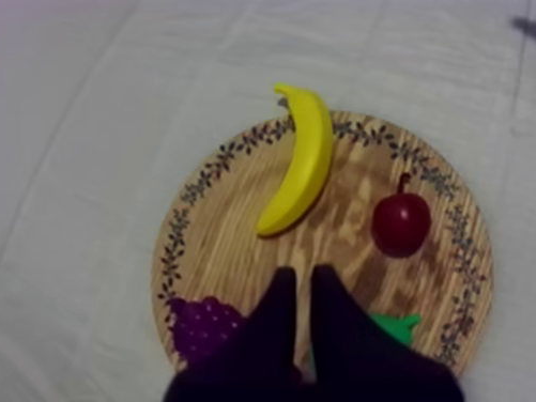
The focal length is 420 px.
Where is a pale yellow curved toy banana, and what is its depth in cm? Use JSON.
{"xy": [308, 169], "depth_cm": 37.8}
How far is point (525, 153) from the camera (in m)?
0.365
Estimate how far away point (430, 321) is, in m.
0.341
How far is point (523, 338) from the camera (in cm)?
31.5
